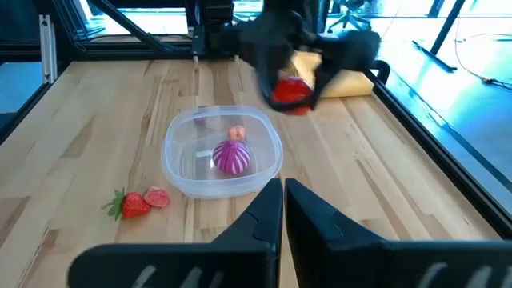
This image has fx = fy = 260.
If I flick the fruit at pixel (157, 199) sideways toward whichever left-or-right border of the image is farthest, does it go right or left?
right

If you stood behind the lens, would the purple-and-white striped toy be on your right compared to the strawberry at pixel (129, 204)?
yes

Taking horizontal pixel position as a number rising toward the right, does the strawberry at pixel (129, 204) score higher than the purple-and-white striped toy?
no

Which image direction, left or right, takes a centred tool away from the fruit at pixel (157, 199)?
right

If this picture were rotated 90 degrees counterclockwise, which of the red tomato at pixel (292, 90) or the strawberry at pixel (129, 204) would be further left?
the red tomato

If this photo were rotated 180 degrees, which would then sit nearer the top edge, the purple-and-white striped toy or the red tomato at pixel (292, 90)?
the purple-and-white striped toy

